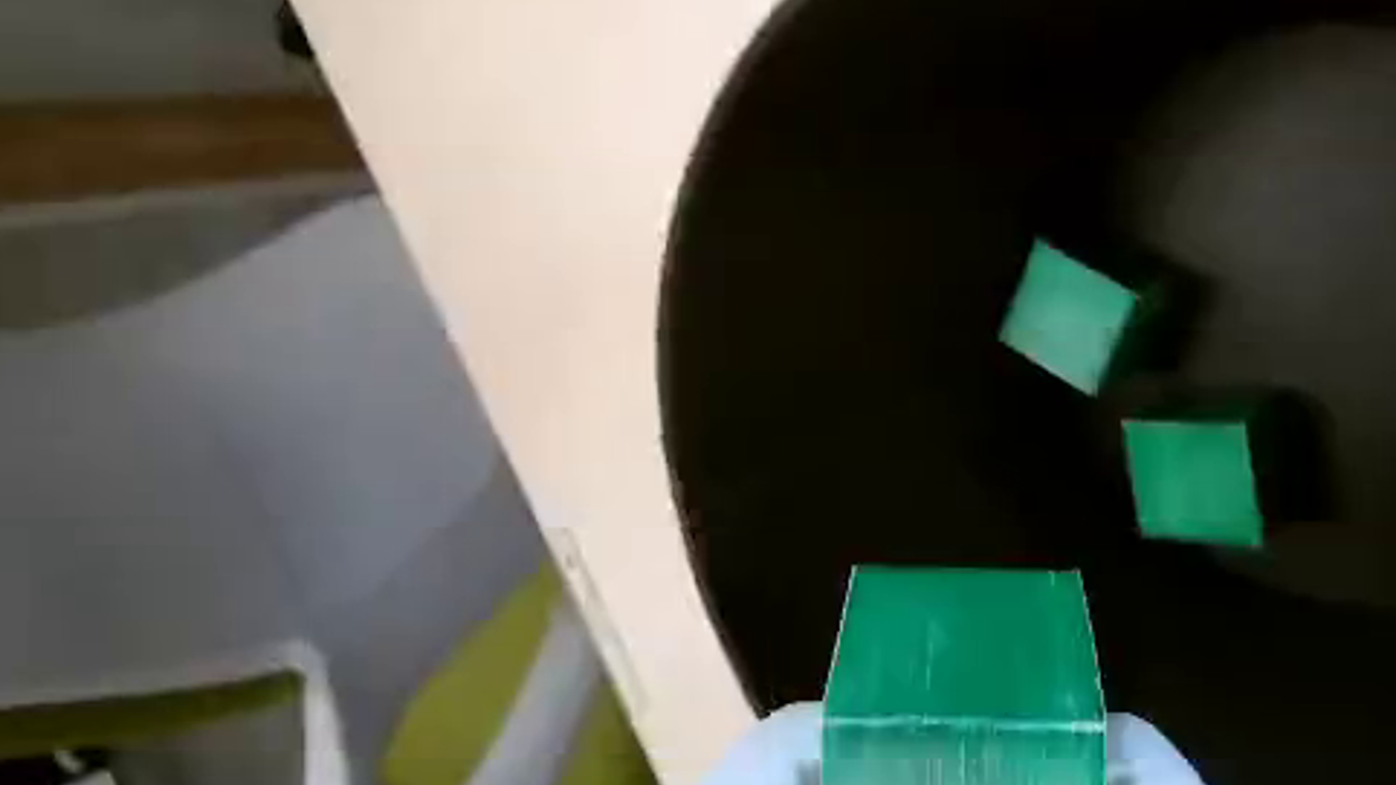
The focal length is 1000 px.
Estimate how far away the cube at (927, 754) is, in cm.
7.8
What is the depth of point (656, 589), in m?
0.274
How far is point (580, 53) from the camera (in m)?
0.237
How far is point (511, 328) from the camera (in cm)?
28.0
